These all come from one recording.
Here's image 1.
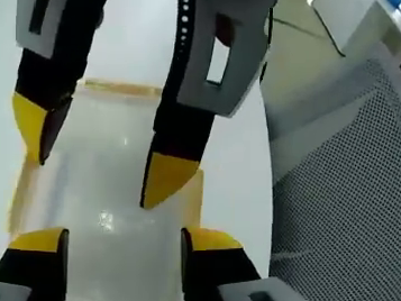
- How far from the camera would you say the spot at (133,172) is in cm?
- 22.2 cm from the camera.
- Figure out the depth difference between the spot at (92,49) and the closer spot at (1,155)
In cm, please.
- Close to 8.0 cm.
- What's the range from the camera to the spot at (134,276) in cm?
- 18.8 cm from the camera.
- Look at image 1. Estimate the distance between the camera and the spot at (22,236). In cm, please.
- It's about 7.9 cm away.
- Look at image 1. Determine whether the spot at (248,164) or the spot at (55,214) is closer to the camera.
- The spot at (55,214), by the look of it.
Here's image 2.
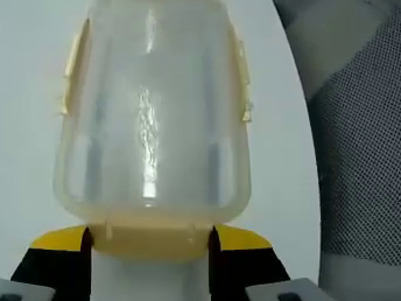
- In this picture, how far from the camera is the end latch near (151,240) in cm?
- Somewhere near 12.2 cm.
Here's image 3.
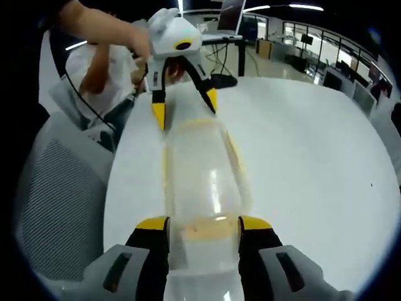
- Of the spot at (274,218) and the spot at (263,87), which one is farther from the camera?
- I think the spot at (263,87).
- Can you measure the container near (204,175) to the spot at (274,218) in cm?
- Roughly 11.9 cm in a straight line.
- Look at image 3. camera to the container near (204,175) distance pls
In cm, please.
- Somewhere near 19.3 cm.
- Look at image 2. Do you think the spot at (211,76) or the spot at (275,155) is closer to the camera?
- Should be the spot at (211,76).
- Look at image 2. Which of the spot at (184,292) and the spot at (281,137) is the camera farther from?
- Probably the spot at (281,137).
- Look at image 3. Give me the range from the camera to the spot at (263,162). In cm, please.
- Approximately 19.6 cm.
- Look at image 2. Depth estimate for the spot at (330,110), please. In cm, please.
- It's about 28.0 cm away.
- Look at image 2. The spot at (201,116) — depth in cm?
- The depth is 19.5 cm.
